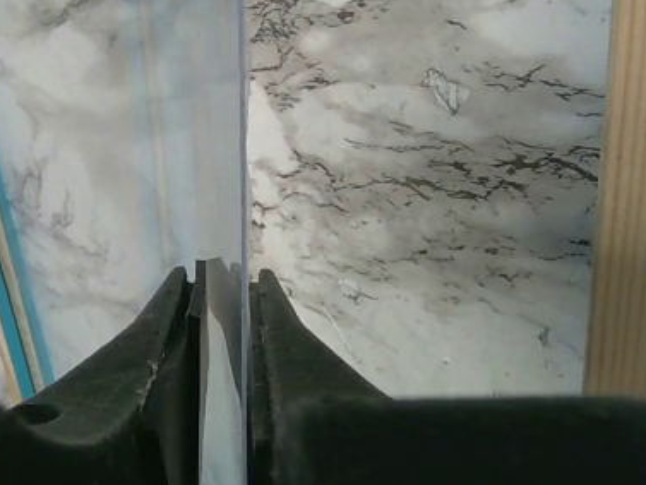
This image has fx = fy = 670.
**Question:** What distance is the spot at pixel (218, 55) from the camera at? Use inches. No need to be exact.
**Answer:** Around 8 inches

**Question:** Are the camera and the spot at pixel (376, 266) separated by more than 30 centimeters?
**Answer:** No

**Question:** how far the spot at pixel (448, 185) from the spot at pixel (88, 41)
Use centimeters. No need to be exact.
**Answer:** Around 15 centimeters

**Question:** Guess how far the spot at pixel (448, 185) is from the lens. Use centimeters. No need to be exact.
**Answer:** Around 16 centimeters

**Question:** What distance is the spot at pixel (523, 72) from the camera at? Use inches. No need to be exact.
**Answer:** Around 6 inches

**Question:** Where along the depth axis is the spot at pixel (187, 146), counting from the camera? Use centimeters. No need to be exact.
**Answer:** Around 22 centimeters

